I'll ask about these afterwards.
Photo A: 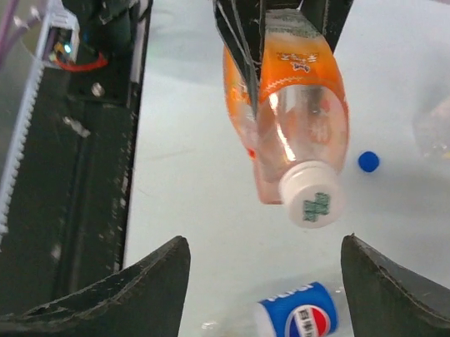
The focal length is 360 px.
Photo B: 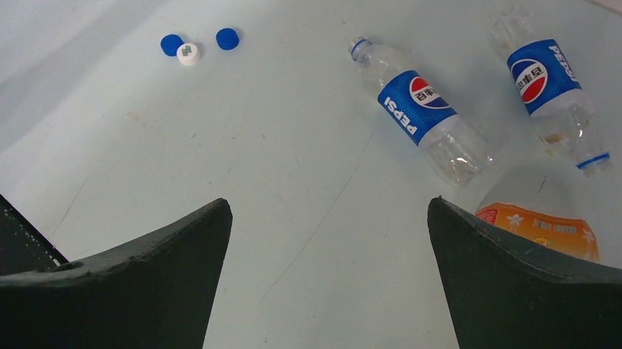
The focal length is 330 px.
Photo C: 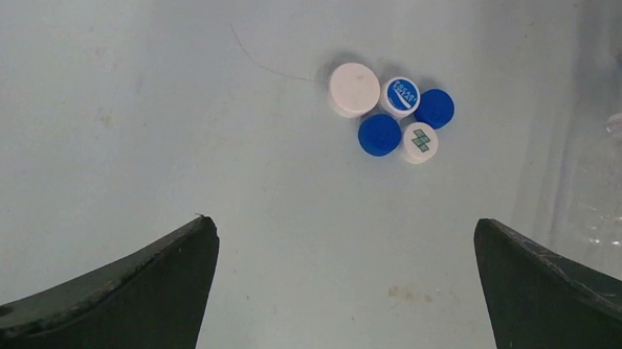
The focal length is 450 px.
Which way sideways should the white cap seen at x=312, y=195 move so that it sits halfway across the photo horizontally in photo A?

left

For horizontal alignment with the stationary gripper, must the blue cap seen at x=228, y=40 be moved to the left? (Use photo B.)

No.

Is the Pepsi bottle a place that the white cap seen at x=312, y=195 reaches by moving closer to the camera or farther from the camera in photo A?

farther

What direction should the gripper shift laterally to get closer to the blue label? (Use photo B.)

right

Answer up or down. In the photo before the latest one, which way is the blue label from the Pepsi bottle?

up

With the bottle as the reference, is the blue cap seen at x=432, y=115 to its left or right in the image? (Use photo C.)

left

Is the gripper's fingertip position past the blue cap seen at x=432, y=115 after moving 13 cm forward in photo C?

No.

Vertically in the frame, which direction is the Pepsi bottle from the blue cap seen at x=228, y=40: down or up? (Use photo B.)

down

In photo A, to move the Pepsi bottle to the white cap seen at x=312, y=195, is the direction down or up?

up

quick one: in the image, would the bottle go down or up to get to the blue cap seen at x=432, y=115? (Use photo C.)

up

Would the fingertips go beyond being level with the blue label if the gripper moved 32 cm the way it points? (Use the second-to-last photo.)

Yes.

